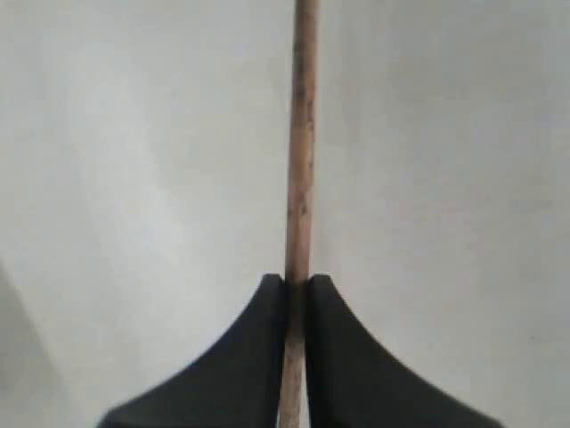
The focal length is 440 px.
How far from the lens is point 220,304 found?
0.190 m

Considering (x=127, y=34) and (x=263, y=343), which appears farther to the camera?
(x=127, y=34)

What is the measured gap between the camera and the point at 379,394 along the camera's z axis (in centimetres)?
6.4

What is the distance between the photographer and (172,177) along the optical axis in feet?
0.561

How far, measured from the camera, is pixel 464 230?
182mm

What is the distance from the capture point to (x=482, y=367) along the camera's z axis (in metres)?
0.203

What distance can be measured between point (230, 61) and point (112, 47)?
0.041 meters

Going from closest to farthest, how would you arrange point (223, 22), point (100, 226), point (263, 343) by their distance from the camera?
point (263, 343) < point (223, 22) < point (100, 226)

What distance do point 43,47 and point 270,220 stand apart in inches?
4.01

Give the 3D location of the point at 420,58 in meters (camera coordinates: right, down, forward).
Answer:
(0.049, -0.049, 0.159)

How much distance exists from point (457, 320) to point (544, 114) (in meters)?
0.093

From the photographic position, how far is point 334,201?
17.6 centimetres

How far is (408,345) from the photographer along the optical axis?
0.199 m

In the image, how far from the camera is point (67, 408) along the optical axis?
204mm

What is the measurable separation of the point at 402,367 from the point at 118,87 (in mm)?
134

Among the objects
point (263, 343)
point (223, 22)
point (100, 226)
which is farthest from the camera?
point (100, 226)

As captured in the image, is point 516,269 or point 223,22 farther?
point 516,269

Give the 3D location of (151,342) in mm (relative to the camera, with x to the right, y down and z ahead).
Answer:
(-58, 65, 194)

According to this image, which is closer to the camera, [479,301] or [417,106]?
[417,106]

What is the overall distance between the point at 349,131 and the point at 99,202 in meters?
0.101

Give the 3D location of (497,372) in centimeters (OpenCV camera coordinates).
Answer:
(9.8, 8.1, 20.4)

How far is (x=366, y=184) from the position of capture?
0.174 m
